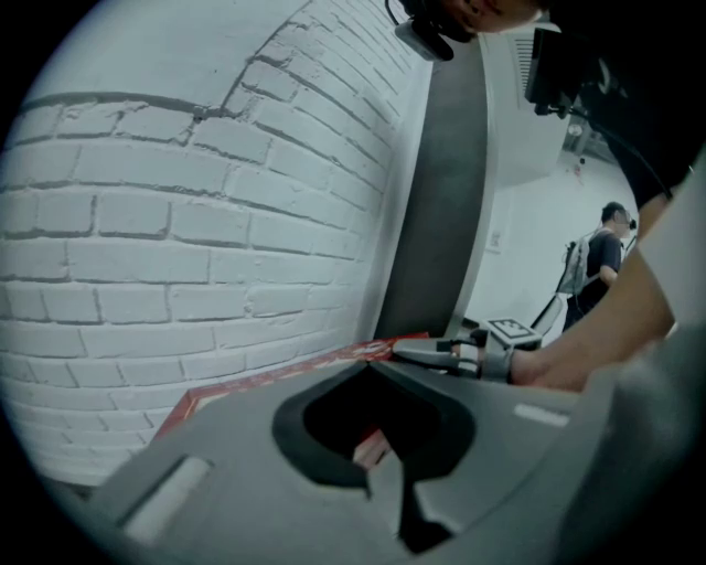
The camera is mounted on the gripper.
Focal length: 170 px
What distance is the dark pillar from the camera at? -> 0.393 m
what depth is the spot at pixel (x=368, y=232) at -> 0.421 m
